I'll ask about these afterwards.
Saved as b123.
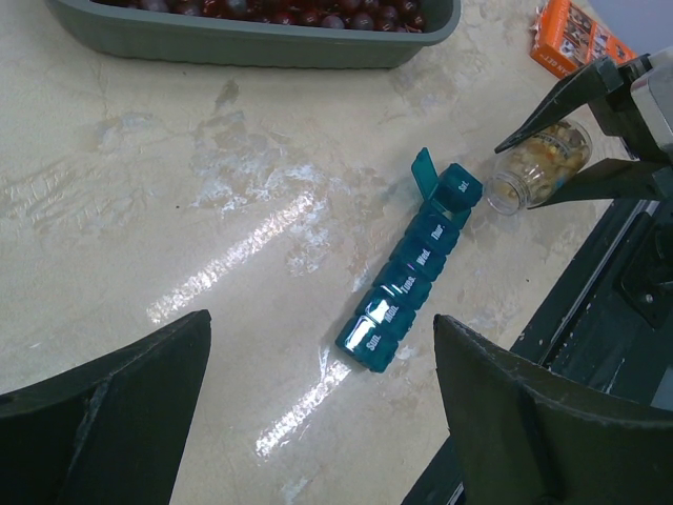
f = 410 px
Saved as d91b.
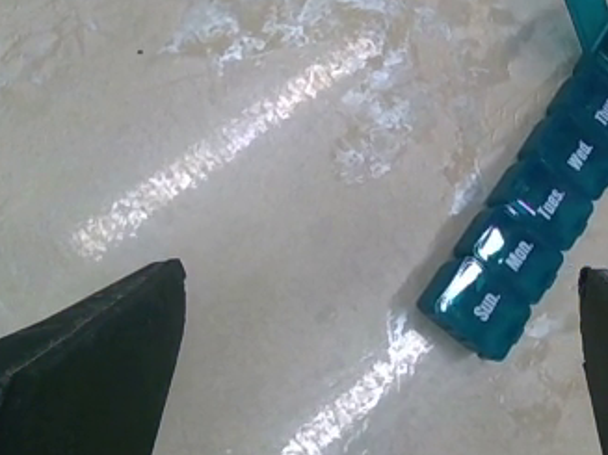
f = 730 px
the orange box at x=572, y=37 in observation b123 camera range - 0.495 m
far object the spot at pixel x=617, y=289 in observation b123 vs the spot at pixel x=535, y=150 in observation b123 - The spot at pixel x=617, y=289 in observation b123
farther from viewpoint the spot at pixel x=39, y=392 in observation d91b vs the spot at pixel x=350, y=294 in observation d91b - The spot at pixel x=350, y=294 in observation d91b
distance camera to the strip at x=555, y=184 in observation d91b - 0.307 m
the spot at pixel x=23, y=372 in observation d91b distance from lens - 0.096 m
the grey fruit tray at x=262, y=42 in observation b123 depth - 0.305 m
